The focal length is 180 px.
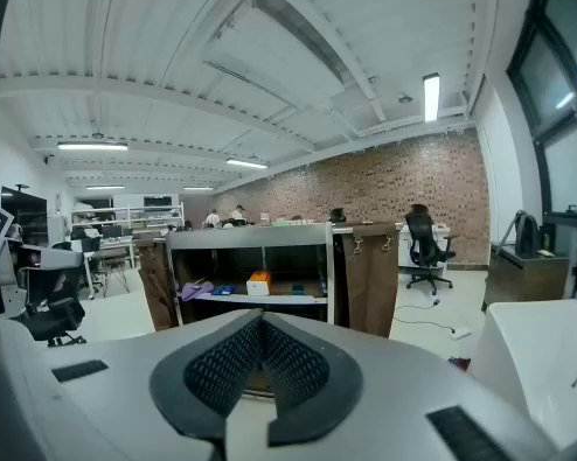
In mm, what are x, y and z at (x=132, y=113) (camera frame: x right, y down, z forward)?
(-2289, -1778, 1732)

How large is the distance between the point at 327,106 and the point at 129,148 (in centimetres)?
361.0

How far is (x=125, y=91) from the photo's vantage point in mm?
1151

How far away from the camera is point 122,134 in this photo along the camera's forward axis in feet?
6.951

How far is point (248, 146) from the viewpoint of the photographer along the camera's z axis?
3760 mm

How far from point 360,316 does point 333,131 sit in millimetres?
3717

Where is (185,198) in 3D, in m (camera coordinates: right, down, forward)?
(-2.979, -0.919, 4.533)

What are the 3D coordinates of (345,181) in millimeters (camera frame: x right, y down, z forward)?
(1266, -1076, 3784)

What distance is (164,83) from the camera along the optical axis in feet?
4.668

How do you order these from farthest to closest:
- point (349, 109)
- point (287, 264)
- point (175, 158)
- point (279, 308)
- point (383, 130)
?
point (175, 158), point (383, 130), point (349, 109), point (287, 264), point (279, 308)

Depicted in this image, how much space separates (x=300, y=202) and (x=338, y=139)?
1761 mm

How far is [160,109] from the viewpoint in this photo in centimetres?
186.8

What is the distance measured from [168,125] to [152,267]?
2.877 meters

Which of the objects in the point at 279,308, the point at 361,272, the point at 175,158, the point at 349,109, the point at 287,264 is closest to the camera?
the point at 361,272

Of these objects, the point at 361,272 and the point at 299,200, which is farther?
the point at 299,200

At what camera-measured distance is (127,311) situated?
1674 millimetres

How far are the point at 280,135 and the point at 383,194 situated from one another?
2348 millimetres

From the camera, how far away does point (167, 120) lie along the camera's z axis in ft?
7.223

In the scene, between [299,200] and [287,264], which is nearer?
[287,264]

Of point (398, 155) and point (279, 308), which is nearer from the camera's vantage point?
point (279, 308)

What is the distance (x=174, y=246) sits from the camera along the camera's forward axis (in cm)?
71.7

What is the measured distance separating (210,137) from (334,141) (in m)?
2.763

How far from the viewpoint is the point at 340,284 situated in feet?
2.333
